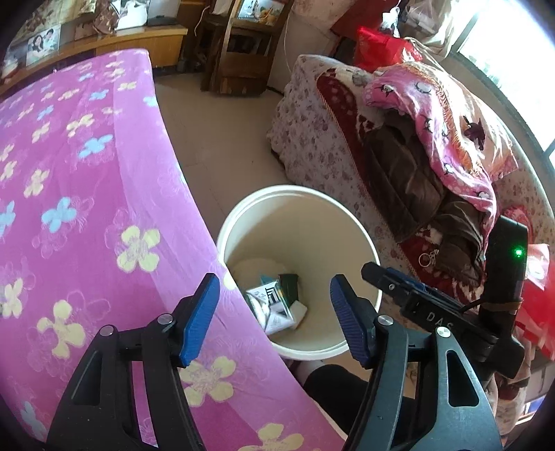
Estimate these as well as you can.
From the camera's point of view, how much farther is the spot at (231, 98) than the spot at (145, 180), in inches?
38

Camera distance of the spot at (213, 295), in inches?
4

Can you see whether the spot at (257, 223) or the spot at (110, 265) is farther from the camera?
spot at (257, 223)

